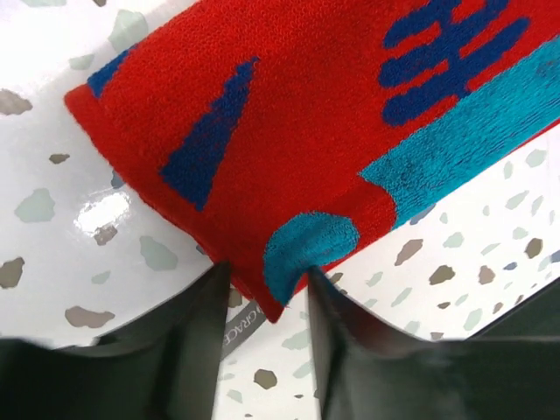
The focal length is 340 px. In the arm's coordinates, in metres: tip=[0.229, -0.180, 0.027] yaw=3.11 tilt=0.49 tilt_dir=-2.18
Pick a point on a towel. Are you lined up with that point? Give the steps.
Towel: at (289, 129)
Where the gripper would land: (266, 268)
Error right in the image: about 0.010 m
Error up in the image: about 0.059 m
Image right, in the arm's axes = (cos(yaw), sin(yaw)) = (cos(3.11), sin(3.11)) = (-1.000, 0.032)
Image up, in the arm's axes = (-sin(yaw), cos(yaw)) = (-0.032, -1.000)
Move = error right * image right + error up * image up = 0.010 * (-1.000, 0.032) + 0.059 * (-0.032, -1.000) = (-0.012, -0.059) m
New position = tip + move = (0.229, -0.180) + (-0.012, -0.059) = (0.217, -0.239) m
Length of the move = sqrt((-0.012)^2 + (-0.059)^2) = 0.060 m
Lined up (within 0.02 m)? 0.060 >= 0.02, so no
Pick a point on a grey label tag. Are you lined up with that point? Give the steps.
Grey label tag: at (240, 328)
Where the gripper would land: (266, 268)
Error right in the image: about -0.011 m
Error up in the image: about -0.048 m
Image right, in the arm's axes = (cos(yaw), sin(yaw)) = (cos(3.11), sin(3.11)) = (-1.000, 0.032)
Image up, in the arm's axes = (-sin(yaw), cos(yaw)) = (-0.032, -1.000)
Move = error right * image right + error up * image up = -0.011 * (-1.000, 0.032) + (-0.048) * (-0.032, -1.000) = (0.013, 0.048) m
New position = tip + move = (0.229, -0.180) + (0.013, 0.048) = (0.242, -0.132) m
Length of the move = sqrt(0.013^2 + 0.048^2) = 0.050 m
Lined up (within 0.02 m)? 0.050 >= 0.02, so no
